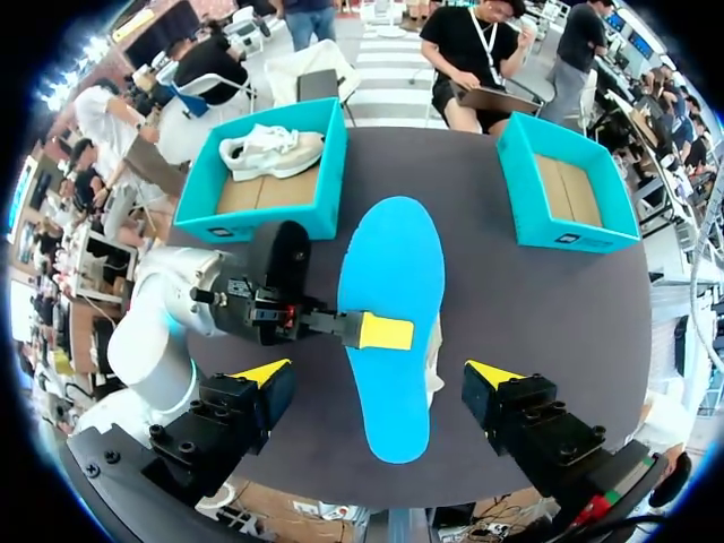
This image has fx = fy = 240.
Q1. Okay, the spot at [406, 367] versus the spot at [218, 155]: which one's closer to the camera?
A1. the spot at [406, 367]

Q2. How far is the spot at [399, 76] from me, looking through this camera?
A2. around 162.2 cm

Q3. How far away does the spot at [307, 103] sit from the point where this was shot?
A3. around 41.6 cm

